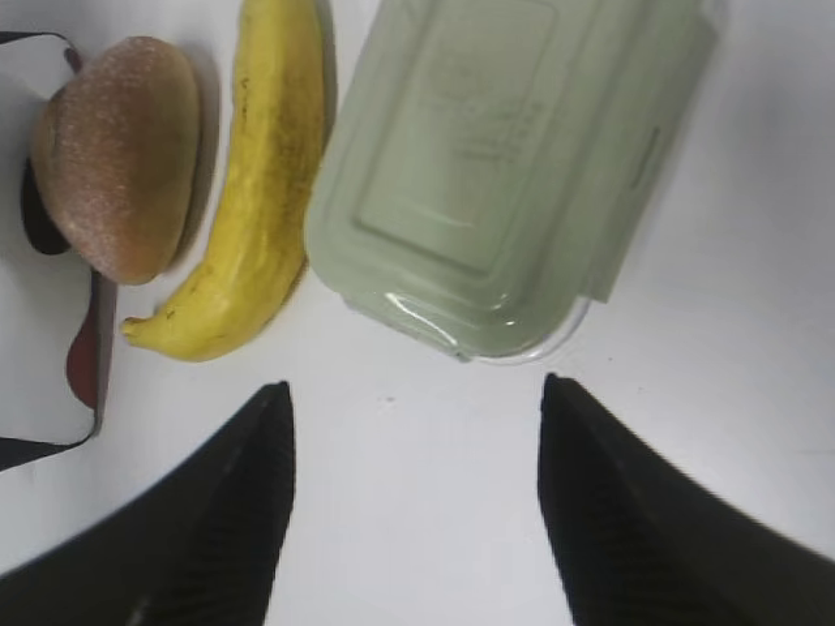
**Suppose the banana and a cup placed at the exact middle of the image trade positions. Which way does the banana travel, left or right?**
right

**Sliding the camera sideways to centre the banana, which way should it move, left or right?**
left

